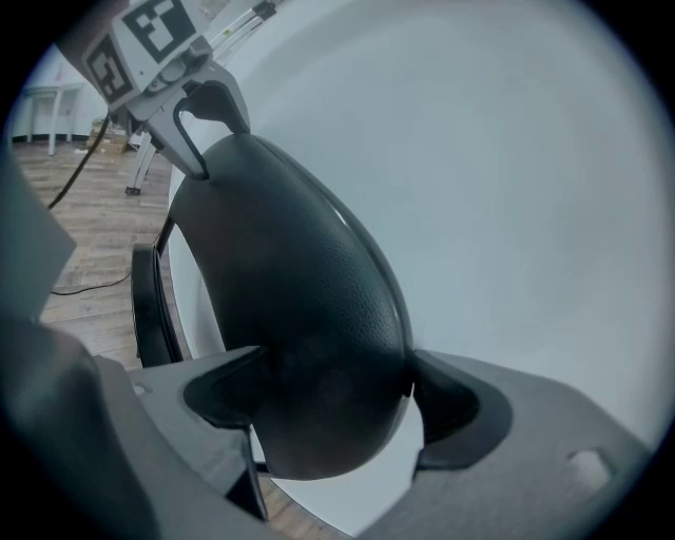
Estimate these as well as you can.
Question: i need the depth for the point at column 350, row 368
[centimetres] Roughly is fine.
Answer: Maybe 9 centimetres.

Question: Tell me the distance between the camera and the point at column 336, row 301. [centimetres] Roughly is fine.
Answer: The camera is 9 centimetres from the point at column 336, row 301.

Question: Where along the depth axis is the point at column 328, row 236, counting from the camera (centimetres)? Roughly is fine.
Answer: 10 centimetres, roughly.

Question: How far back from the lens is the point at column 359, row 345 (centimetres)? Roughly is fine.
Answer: Looks like 9 centimetres.

